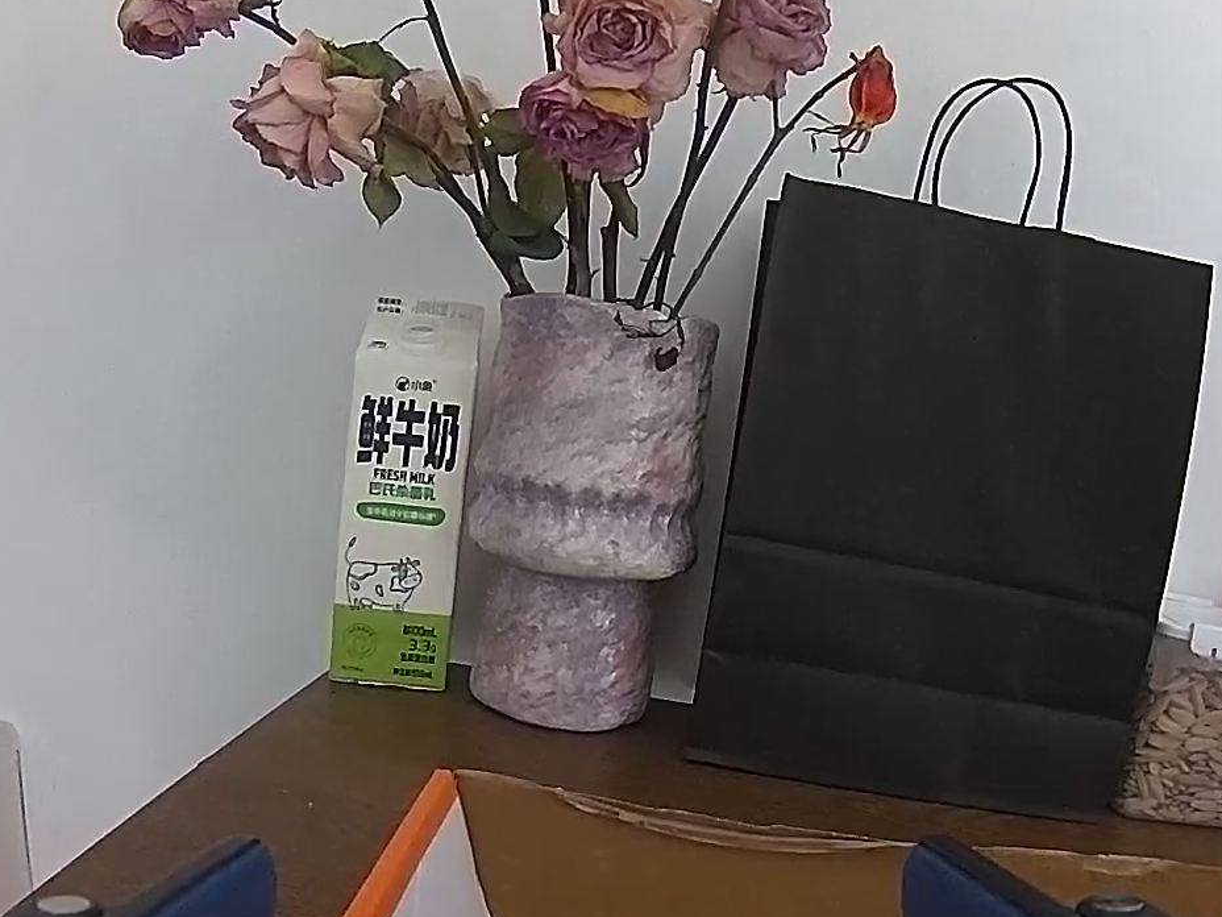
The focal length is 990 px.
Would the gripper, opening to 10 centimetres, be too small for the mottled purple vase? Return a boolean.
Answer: True
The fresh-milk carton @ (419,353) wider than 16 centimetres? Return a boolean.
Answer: False
